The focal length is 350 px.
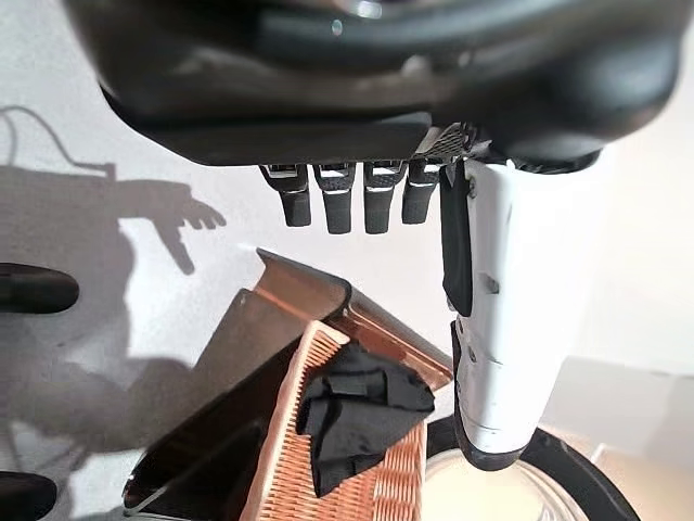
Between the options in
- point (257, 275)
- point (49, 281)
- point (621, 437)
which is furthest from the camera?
point (621, 437)

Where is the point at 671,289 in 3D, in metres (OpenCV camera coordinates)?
(1.070, 0.116, 1.197)

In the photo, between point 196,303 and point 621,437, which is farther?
point 621,437

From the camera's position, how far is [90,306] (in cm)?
53.8

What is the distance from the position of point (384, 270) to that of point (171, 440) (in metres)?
0.571

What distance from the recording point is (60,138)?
524 mm

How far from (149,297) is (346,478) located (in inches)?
17.29

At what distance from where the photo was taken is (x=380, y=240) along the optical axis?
91.5 centimetres

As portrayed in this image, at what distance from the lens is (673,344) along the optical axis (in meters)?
1.298

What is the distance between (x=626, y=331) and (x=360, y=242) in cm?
115.5

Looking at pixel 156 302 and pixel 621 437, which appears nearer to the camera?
pixel 156 302

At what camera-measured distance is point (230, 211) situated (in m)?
0.678

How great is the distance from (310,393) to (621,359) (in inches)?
61.87

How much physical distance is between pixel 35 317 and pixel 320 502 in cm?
47.6

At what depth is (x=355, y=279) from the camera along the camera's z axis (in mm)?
856

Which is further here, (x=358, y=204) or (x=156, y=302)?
(x=358, y=204)

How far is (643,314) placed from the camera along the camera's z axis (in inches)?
50.27

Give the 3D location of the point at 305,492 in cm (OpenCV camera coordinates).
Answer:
(-4.7, 21.4, 31.9)

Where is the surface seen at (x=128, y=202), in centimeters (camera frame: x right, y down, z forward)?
(-37.2, -8.6, 57.6)

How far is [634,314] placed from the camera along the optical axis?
1.289 meters

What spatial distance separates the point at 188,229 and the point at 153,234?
5.6cm

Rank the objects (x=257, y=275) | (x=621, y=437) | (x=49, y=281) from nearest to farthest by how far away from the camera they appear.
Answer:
1. (x=49, y=281)
2. (x=257, y=275)
3. (x=621, y=437)

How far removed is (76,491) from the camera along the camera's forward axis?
0.519 m
